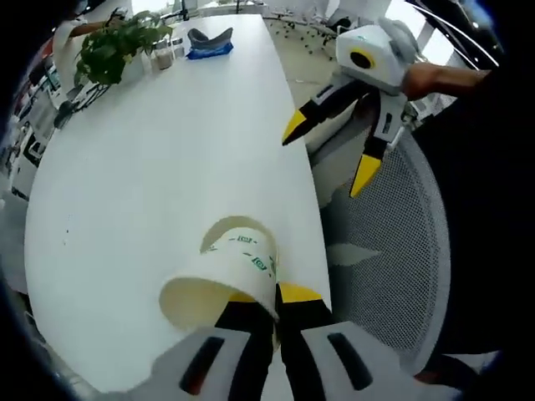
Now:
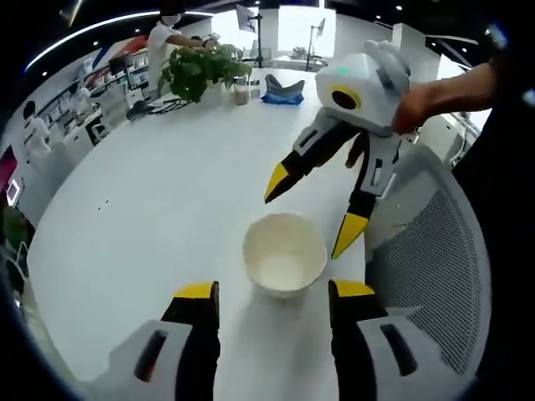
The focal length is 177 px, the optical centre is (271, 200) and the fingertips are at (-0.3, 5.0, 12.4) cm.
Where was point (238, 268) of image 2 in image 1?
[210, 248]
